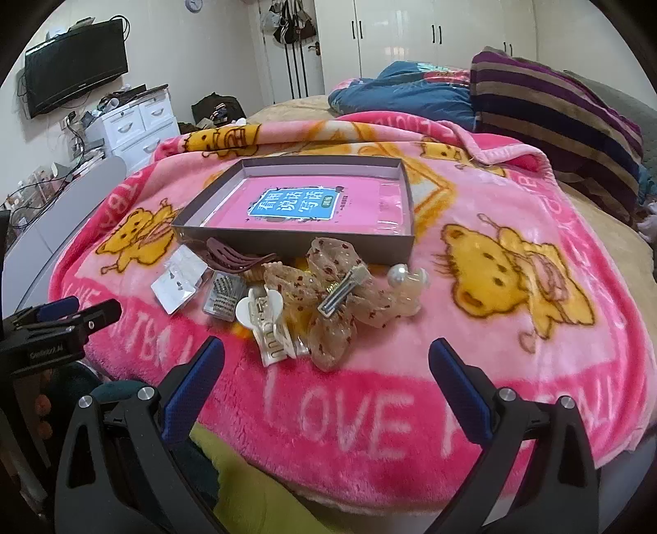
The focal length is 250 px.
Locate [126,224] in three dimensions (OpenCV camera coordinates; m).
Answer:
(-0.408, -0.095, 0.385)

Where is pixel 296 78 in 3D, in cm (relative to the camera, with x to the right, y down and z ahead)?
(-39.6, -249.8, 254.7)

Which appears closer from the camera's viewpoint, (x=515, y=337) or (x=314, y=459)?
(x=314, y=459)

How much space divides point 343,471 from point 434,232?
285 millimetres

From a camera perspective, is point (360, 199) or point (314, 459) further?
point (360, 199)

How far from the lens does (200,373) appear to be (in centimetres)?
8.3

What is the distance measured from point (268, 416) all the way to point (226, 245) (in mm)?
194

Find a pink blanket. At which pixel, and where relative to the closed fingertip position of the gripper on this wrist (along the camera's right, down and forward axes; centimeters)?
(410, 390), offset (6.3, 5.5, 4.1)

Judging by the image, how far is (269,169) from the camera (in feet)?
1.47

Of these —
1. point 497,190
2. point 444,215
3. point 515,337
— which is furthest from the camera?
point 497,190

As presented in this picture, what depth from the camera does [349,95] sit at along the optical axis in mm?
729

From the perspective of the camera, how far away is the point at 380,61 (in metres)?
1.85

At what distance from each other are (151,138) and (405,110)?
143.8cm

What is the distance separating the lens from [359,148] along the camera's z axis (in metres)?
0.52

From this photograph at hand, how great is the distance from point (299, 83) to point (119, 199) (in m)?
3.18

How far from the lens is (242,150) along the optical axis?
1.862 feet

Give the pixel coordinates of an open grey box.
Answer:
(287, 242)

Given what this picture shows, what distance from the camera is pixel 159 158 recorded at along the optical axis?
508mm

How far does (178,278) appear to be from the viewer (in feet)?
0.82
